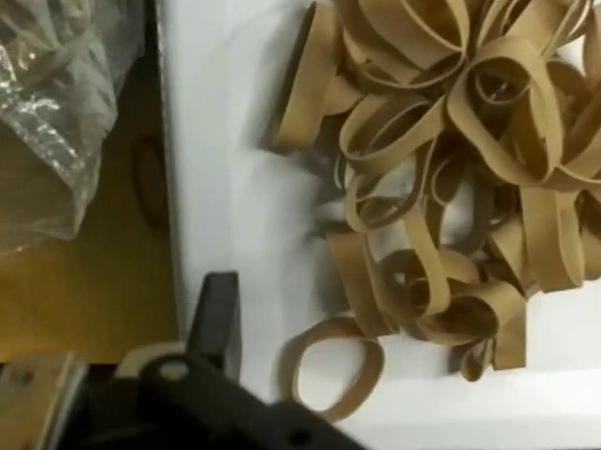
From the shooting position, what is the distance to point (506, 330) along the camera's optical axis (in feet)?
0.963

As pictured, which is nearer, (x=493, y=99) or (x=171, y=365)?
(x=171, y=365)

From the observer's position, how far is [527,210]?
26.7 centimetres

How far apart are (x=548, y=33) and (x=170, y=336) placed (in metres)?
0.319

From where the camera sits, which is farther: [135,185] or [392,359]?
[135,185]

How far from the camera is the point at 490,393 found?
12.69 inches

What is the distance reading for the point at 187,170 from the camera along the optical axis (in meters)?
0.274

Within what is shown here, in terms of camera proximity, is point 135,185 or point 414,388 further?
point 135,185

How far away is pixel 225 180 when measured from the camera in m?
0.277

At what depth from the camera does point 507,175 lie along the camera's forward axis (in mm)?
254

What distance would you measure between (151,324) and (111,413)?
0.367m

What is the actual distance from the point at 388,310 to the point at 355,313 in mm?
13

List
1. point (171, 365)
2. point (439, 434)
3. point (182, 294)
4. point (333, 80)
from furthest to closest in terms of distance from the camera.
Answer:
point (439, 434), point (182, 294), point (333, 80), point (171, 365)

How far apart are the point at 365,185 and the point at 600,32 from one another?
0.321 feet

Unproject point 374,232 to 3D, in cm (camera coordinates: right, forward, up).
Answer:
(2.9, 28.6, -0.3)

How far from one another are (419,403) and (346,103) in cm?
14.4

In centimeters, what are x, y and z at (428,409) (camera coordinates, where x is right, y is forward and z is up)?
(5.7, 32.3, -8.3)

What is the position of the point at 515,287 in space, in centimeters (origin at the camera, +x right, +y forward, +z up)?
(8.5, 28.3, -2.5)

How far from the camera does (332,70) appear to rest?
24.6 centimetres

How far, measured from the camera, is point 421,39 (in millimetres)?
233

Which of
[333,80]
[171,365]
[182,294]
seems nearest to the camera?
[171,365]

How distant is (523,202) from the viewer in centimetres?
26.7

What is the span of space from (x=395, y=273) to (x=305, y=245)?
39mm
